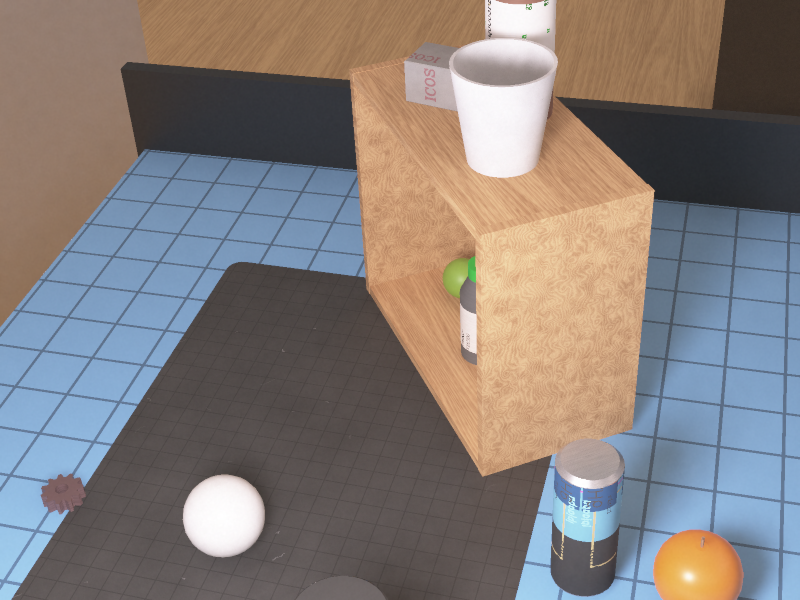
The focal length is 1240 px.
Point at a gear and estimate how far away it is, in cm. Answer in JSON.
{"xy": [63, 493], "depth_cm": 110.8}
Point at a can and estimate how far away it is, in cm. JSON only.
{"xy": [586, 516], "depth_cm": 94.4}
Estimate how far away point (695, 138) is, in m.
1.405
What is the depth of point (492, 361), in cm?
104.0
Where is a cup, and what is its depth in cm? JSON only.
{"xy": [506, 110], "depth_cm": 97.5}
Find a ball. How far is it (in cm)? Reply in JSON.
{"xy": [223, 515], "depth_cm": 101.4}
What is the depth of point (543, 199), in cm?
99.5
